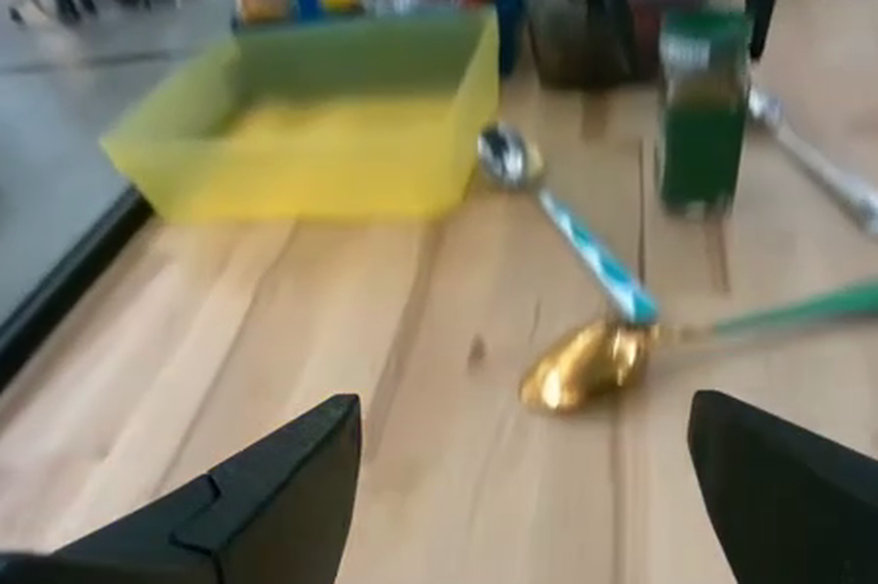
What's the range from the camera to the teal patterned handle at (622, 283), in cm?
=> 32.6cm
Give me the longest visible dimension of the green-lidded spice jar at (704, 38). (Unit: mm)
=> 113mm
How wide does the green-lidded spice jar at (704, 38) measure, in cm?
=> 4.0cm
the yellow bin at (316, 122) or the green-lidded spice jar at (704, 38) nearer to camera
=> the green-lidded spice jar
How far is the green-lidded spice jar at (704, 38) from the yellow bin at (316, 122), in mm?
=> 343mm
